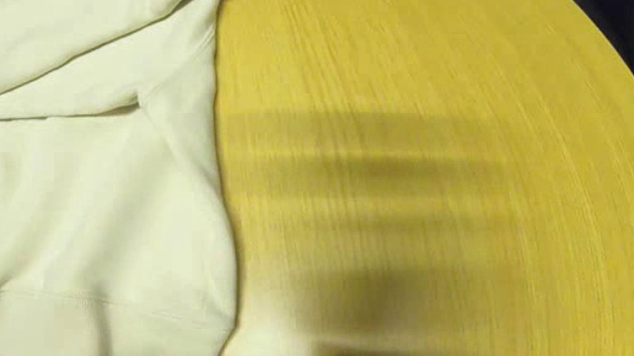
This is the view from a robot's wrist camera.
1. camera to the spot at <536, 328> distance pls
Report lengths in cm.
18.1 cm
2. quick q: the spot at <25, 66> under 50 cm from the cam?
yes
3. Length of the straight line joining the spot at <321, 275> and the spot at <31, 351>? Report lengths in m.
0.176 m
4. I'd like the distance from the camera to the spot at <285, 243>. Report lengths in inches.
7.9 in
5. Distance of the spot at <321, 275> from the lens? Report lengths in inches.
7.6 in
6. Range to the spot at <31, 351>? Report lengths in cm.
16.0 cm
